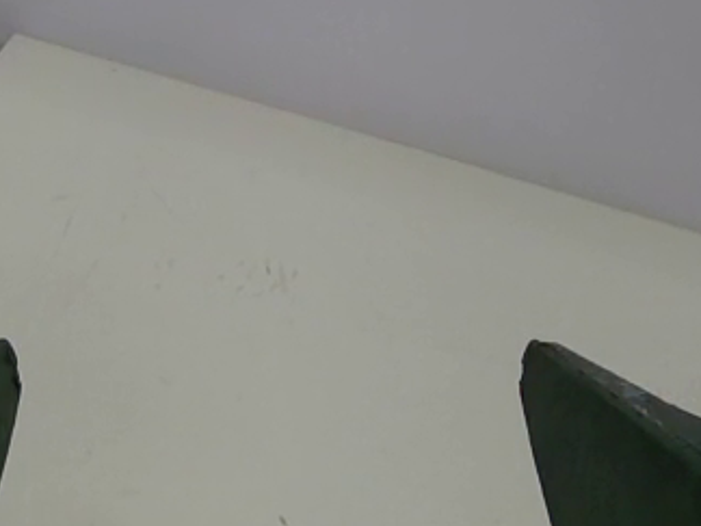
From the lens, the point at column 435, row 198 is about 29.9 in away.
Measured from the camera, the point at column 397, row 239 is 27.4 in away.
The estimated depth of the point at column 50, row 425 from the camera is 18.2 in.
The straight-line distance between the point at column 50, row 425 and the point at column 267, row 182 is 11.7 in.
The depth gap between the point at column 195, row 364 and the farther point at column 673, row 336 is 7.4 in.
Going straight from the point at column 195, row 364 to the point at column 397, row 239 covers 9.0 in.
